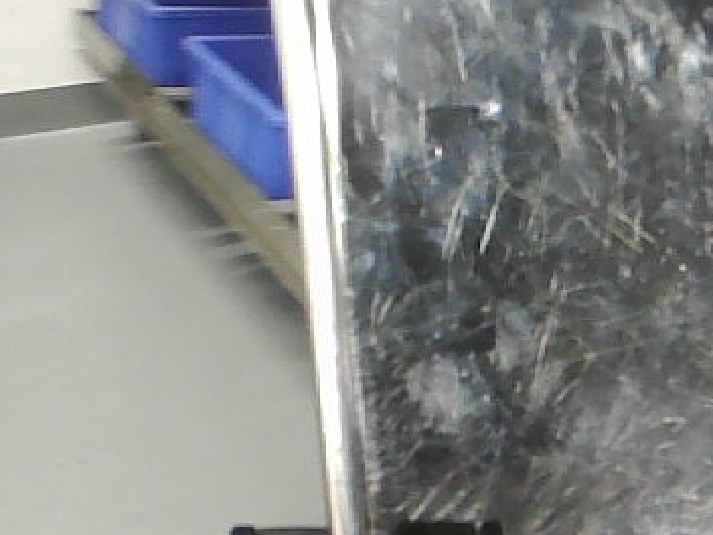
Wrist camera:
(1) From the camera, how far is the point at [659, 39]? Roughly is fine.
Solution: 19 cm
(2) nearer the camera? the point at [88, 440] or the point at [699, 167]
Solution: the point at [699, 167]
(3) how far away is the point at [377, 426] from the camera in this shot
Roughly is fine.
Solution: 15 cm
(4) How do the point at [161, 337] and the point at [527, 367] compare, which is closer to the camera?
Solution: the point at [527, 367]
